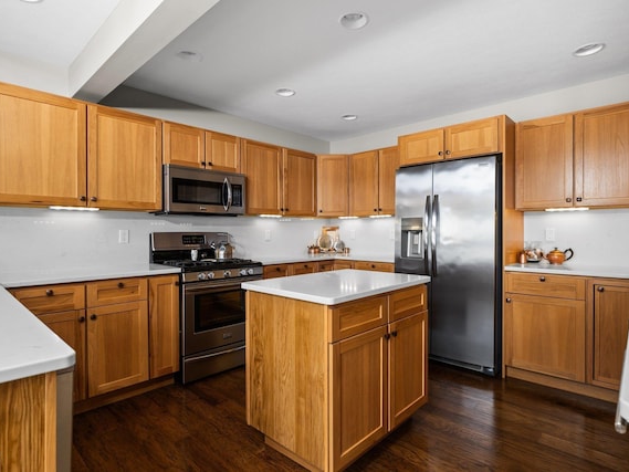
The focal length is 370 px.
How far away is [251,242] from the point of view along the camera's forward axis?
4.31 m

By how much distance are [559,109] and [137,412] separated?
4243 millimetres

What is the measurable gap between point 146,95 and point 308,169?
6.36 feet

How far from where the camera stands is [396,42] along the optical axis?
2491mm

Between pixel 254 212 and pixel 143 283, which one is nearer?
pixel 143 283

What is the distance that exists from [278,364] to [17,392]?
1267mm

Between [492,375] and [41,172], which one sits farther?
[492,375]

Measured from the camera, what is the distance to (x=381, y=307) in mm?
2006

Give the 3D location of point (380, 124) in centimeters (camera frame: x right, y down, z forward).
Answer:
(81, -135, 445)

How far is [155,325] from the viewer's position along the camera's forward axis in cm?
295

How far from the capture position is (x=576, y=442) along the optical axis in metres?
2.10

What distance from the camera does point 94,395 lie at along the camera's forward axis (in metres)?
2.63

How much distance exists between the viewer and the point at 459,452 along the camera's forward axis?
6.66 feet

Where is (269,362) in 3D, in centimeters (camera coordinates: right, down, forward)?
(-25, 69, 205)

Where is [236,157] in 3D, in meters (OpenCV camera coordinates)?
(-0.80, -0.80, 3.82)

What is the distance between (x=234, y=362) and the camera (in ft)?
11.2

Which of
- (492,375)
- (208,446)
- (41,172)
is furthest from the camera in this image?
(492,375)

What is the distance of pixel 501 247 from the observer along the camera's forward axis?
10.3 feet

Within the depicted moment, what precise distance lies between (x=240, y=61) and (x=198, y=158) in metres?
1.05

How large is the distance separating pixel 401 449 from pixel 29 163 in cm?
301

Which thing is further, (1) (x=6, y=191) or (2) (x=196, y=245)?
(2) (x=196, y=245)

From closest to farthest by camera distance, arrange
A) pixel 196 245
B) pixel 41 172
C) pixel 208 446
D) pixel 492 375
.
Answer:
pixel 208 446 → pixel 41 172 → pixel 492 375 → pixel 196 245

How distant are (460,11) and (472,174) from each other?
4.79ft
